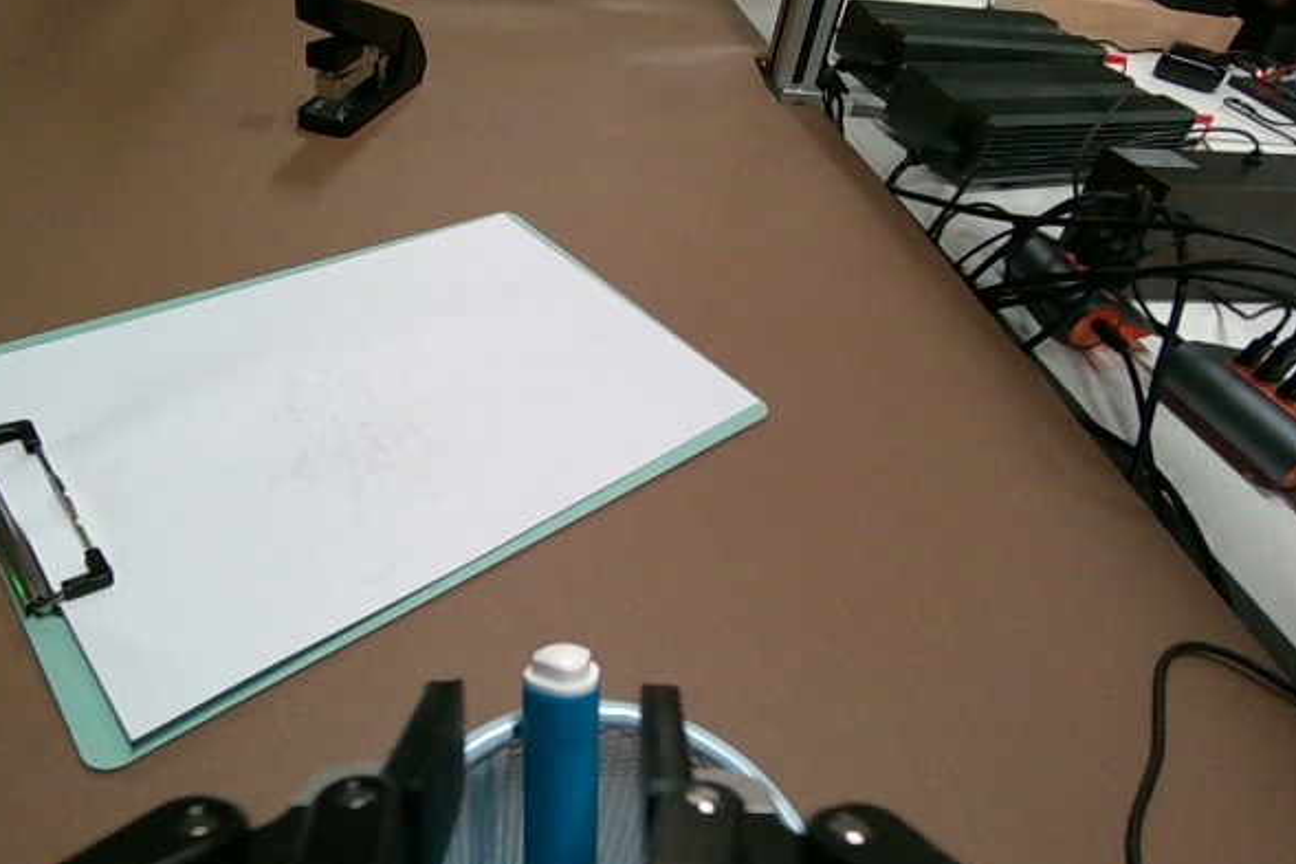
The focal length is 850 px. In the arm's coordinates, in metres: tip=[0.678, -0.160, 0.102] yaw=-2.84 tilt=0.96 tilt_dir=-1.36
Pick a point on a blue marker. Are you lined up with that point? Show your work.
Blue marker: pixel (559, 796)
Where the gripper would land, going straight down: (556, 735)
Gap right in the picture: about 0.001 m
Gap up in the picture: about -0.009 m
Picture right, in the arm's axes = (cos(yaw), sin(yaw)) = (cos(-2.84), sin(-2.84)) = (-0.955, -0.297)
Picture up, in the arm's axes = (-sin(yaw), cos(yaw)) = (0.297, -0.955)
Move = gap right * picture right + gap up * picture up = 0.001 * (-0.955, -0.297) + (-0.009) * (0.297, -0.955) = (-0.004, 0.008) m
New position = tip + move = (0.678, -0.160) + (-0.004, 0.008) = (0.674, -0.152) m
Length of the move = sqrt((-0.004)^2 + 0.008^2) = 0.009 m
Lined up (within 0.02 m)? 0.009 < 0.02, so yes
